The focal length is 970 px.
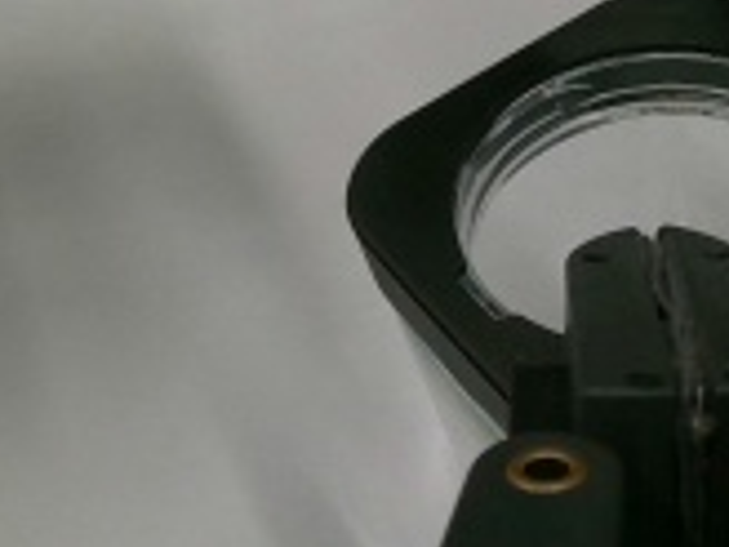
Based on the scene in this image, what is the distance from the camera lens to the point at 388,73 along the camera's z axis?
0.289m

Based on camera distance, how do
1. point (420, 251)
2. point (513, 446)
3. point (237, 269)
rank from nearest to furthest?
point (513, 446), point (420, 251), point (237, 269)

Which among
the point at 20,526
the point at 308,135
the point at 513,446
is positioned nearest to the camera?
the point at 513,446

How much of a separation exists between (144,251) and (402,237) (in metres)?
0.145

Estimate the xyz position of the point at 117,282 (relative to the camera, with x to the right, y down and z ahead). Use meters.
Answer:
(-0.060, 0.002, 0.262)

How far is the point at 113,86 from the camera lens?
0.316 m

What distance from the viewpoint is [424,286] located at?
12.8cm

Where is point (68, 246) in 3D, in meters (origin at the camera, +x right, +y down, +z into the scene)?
(-0.076, -0.007, 0.276)

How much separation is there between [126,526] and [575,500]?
6.57 inches

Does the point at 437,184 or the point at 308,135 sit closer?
the point at 437,184

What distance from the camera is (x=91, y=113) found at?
31.0 centimetres

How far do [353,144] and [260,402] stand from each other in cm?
8.2

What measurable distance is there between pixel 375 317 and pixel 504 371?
137mm

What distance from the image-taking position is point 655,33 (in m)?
0.149

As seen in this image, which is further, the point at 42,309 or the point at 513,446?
the point at 42,309

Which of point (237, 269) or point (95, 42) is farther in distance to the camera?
point (95, 42)

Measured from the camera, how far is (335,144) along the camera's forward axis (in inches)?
10.83

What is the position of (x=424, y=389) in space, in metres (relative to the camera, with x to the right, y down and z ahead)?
(0.014, 0.026, 0.217)

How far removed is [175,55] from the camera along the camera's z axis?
0.319 meters

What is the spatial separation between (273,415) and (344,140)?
0.285 feet

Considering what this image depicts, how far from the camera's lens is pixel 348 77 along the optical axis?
0.292 meters

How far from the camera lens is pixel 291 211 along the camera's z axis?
26.3 centimetres

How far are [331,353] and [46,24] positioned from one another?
183 mm
